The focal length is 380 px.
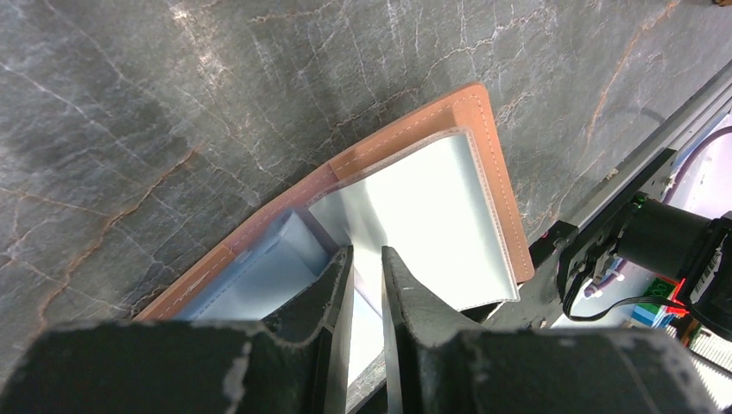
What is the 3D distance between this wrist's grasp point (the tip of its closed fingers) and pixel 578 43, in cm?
16.6

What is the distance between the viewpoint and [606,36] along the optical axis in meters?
0.217

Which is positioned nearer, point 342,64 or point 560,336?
point 560,336

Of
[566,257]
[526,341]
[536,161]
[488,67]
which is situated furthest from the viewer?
[566,257]

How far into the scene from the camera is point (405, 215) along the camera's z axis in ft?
0.462

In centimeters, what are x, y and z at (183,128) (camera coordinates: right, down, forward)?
(-5.0, -2.1, 9.9)

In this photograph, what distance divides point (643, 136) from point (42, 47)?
40.0 centimetres

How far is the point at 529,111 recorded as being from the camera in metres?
0.199

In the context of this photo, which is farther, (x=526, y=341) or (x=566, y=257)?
(x=566, y=257)

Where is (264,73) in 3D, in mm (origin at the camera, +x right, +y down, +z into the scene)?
(-31, -39, 106)

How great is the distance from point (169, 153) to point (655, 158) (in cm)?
43.2

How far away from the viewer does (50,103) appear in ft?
0.265

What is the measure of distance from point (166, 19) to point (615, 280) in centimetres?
51.2

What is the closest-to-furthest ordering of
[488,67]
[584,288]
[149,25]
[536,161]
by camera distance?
[149,25]
[488,67]
[536,161]
[584,288]

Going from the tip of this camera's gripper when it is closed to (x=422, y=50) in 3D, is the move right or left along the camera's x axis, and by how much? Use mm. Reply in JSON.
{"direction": "right", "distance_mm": 21}

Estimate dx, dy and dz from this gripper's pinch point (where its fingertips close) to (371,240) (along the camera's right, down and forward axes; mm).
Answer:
(2, -6, -2)

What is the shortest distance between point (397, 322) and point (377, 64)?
0.089 metres

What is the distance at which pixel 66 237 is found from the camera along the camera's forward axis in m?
0.092

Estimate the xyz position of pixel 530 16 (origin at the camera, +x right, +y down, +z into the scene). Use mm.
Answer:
(72, -87, 168)

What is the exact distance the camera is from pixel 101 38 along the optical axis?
0.082m

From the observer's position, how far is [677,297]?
1.053ft

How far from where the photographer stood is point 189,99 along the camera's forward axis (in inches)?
3.83

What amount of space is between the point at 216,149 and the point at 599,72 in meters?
0.233

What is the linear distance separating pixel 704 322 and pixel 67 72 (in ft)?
1.348

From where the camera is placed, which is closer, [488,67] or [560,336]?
[560,336]

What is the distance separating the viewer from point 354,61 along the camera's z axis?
122 millimetres

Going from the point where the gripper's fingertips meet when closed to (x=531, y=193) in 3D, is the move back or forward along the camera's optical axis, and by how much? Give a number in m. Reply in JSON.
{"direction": "forward", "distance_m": 0.089}
